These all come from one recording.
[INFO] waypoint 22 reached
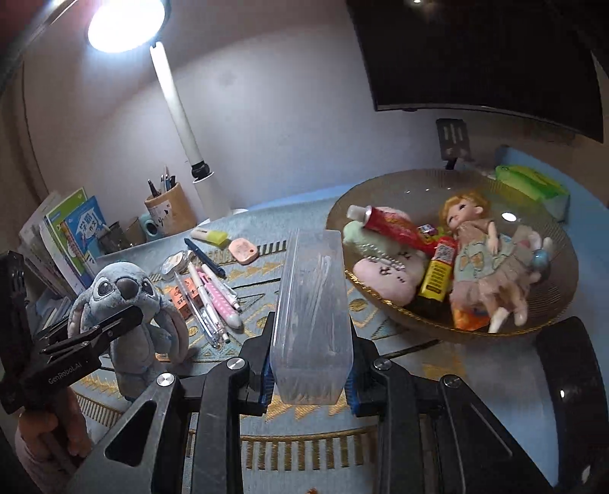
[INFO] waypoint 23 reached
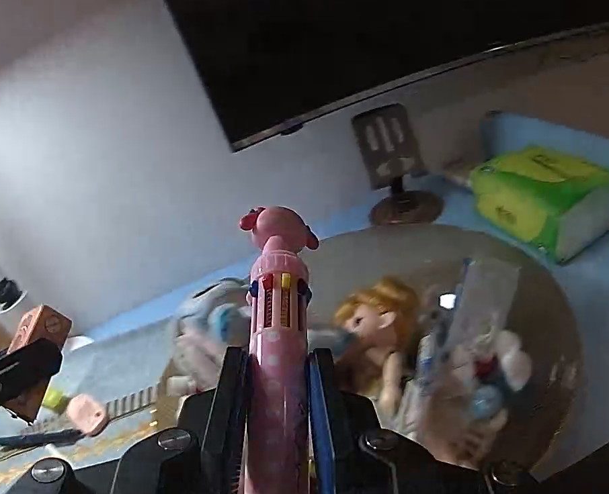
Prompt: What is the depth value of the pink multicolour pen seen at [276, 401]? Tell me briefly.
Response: Estimated at 4.2 in.

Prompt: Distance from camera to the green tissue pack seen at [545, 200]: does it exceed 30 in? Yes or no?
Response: no

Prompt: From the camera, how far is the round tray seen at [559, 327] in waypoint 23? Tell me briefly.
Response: I'd say 7.4 in.

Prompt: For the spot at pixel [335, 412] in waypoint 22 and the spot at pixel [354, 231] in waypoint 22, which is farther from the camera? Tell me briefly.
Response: The more distant is the spot at pixel [354, 231] in waypoint 22.

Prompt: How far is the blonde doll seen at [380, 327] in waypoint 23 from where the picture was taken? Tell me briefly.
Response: The blonde doll seen at [380, 327] in waypoint 23 sits about 9.1 in away.

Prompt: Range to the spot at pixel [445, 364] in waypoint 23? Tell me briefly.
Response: Around 7.2 in.

